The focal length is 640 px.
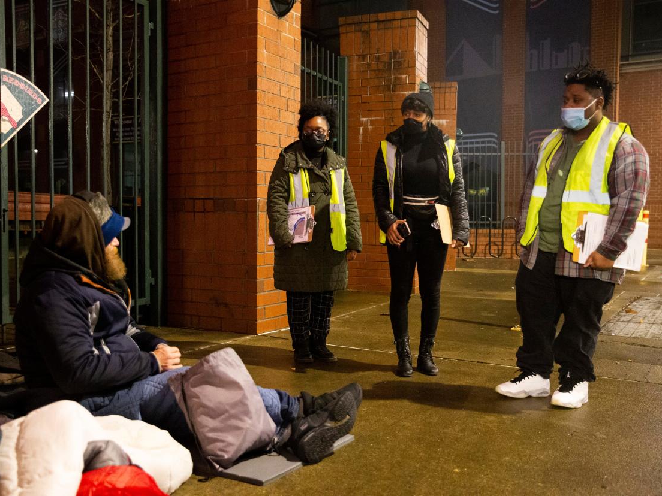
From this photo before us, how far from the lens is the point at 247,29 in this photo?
5329 millimetres

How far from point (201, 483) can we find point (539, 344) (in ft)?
7.13

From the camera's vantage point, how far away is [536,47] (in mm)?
19354

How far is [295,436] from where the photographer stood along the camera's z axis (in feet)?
9.02

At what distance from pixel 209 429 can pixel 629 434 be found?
2.05 meters

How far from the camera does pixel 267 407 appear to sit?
2.80 m

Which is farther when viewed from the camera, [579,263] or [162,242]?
[162,242]

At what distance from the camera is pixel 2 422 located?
2230 mm

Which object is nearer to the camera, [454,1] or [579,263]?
[579,263]

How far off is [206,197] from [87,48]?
151 cm

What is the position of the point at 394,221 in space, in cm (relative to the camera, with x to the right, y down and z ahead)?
(41, -17, 420)

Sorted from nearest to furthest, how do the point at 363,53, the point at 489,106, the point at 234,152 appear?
the point at 234,152 < the point at 363,53 < the point at 489,106

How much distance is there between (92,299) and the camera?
2.45 m

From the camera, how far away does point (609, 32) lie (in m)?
18.5

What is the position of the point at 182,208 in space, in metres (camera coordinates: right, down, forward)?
(-1.33, -0.36, 5.74)

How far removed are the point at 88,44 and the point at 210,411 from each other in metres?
3.41

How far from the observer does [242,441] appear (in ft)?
8.43

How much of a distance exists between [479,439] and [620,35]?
61.6 feet

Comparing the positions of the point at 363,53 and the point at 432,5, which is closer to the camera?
the point at 363,53

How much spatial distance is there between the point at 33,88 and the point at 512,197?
16410 mm

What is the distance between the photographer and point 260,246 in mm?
5344

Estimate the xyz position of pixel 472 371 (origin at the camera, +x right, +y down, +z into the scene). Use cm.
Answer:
(97, 84, 439)

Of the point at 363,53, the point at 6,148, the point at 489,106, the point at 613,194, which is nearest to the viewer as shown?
the point at 613,194
